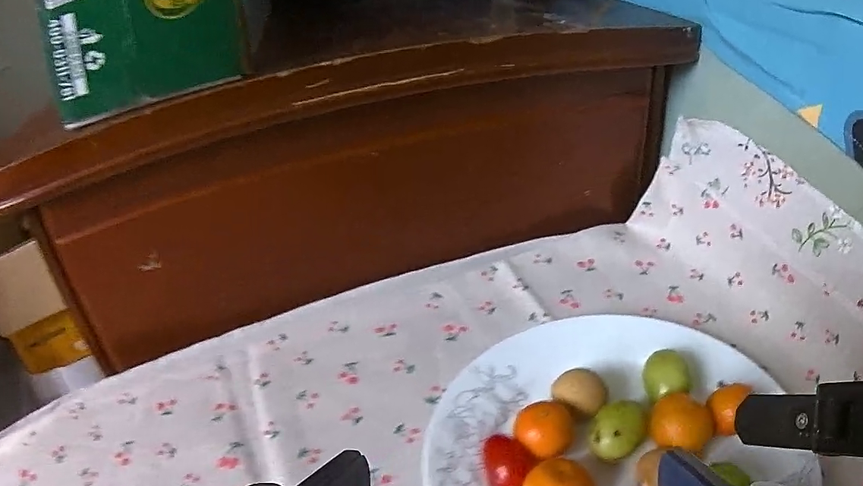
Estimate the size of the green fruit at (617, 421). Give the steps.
Physical span ≈ 3.0 cm
Endpoints: (617, 401), (617, 459)
Apparent span = 459 - 401 = 58 px
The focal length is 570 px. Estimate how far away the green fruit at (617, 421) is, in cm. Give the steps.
Depth = focal length × physical span / apparent span = 570 × 3.0 / 58 = 29.5 cm
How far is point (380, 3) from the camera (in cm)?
43.9
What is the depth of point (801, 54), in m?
0.292
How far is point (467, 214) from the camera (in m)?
0.395
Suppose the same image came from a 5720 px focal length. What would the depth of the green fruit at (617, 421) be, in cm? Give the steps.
Depth = focal length × physical span / apparent span = 5720 × 3.0 / 58 = 295.9 cm
